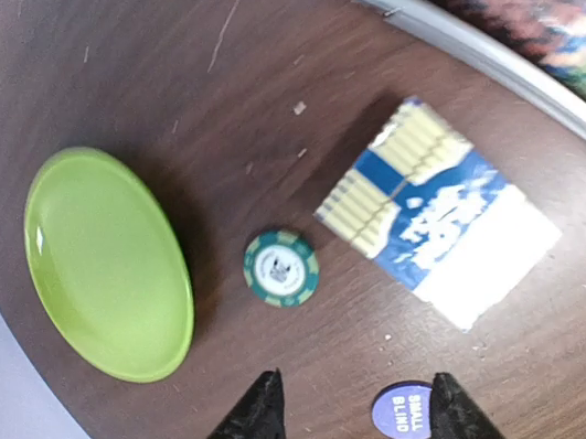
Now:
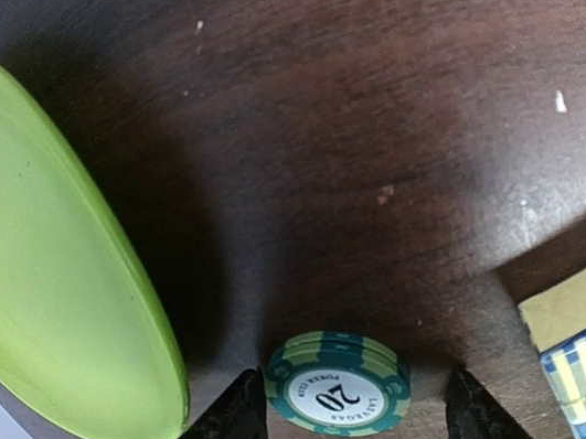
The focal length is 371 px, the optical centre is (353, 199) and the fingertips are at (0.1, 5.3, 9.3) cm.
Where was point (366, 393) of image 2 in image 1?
[290, 260]
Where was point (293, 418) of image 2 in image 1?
[266, 298]
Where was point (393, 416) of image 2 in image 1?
[311, 274]
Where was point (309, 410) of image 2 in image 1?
[271, 287]
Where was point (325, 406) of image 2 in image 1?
[276, 280]
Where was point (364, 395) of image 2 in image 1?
[290, 262]
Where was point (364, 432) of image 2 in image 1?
[306, 295]
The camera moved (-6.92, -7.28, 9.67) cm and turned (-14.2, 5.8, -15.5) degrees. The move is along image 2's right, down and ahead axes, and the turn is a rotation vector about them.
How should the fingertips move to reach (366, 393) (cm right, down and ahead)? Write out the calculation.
Same point in image 1: (290, 260)
Lens distortion: noticeable, but triangulation still works here
With the camera's turn undone = (290, 260) rotated by (14.2, -5.8, 15.5) degrees = (249, 144)
Parallax in y = 144 - 393 = -249 px
Pixels from centre = 144 - 199 = -55 px
Depth = (focal length · move down - pixels from centre · move ahead) / parallax = (371 · (-7.28) - (-55) · 9.67) / (-249) = (-2700.88 - (-531.85)) / (-249) = -2169.03 / (-249) = 8.7 cm
Right of the camera ≈ 0.4 cm
Down from the camera ≈ 5.0 cm
Offset = (right, down, depth) - fingertips = (0.4, 5.0, 8.7) - (0.1, 5.3, 9.3) = (0.3, -0.3, -0.6) cm
Would closing now pinch that exact spot? yes
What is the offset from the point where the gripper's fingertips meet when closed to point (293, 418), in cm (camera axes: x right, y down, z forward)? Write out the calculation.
Same point in image 1: (266, 298)
Lens distortion: too large to triangulate
Depth ≈ 9.3 cm
Right of the camera ≈ -1.7 cm
Down from the camera ≈ 6.3 cm
Offset = (right, down, depth) - fingertips = (-1.7, 6.3, 9.3) - (0.1, 5.3, 9.3) = (-1.8, 1.0, 0.0) cm
Would closing now pinch that exact spot? yes
